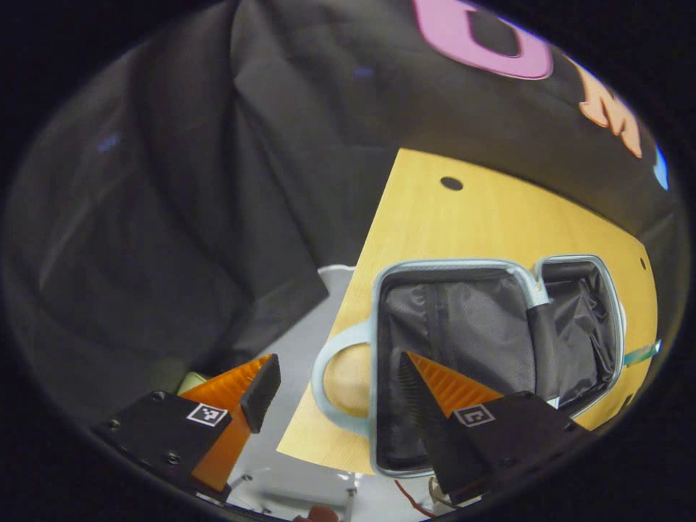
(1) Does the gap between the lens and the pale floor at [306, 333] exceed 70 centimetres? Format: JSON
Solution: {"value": true}
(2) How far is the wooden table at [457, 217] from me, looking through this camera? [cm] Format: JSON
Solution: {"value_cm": 38.1}
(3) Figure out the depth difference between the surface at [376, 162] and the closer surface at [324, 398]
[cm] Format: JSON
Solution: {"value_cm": 39.2}
